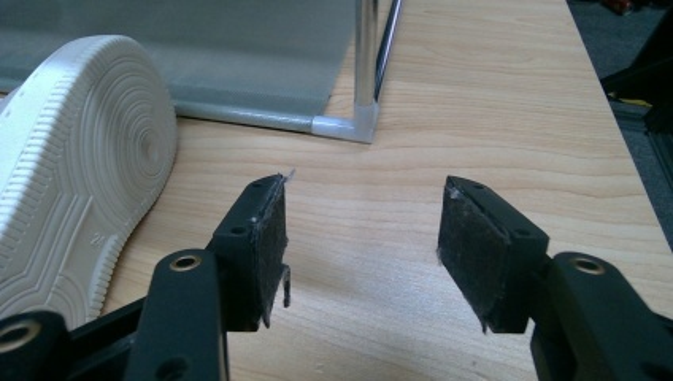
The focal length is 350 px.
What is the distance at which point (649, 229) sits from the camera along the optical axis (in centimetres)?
15.9

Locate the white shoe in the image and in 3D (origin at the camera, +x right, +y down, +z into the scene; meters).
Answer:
[75, 170], at (-0.095, -0.007, 0.124)

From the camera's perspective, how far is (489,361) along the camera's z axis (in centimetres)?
12.7

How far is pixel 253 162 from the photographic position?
0.19m

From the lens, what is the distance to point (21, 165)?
0.11 m

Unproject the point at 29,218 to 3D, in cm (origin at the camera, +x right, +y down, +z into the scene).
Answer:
(-9.6, 0.9, 10.7)

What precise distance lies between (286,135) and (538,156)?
143 millimetres

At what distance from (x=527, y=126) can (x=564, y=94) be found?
0.04 meters

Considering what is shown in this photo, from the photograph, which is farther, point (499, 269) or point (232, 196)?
point (232, 196)

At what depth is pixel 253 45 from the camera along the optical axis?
0.27 meters

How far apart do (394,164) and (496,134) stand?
0.07 m

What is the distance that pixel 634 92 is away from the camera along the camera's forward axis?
1.13 meters

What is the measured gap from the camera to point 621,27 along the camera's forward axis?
1493 mm

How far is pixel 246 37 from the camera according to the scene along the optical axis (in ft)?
0.89

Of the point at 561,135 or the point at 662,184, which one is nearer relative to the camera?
the point at 561,135

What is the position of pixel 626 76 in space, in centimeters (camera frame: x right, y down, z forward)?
(93.9, -36.6, 110.8)

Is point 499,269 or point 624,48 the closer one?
point 499,269

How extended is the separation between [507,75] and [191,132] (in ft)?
0.70
